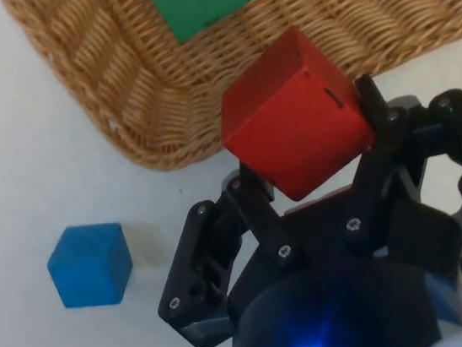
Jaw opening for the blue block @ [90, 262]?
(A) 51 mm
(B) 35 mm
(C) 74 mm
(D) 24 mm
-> (C)
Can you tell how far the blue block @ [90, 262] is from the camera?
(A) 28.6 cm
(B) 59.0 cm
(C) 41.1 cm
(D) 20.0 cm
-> (C)
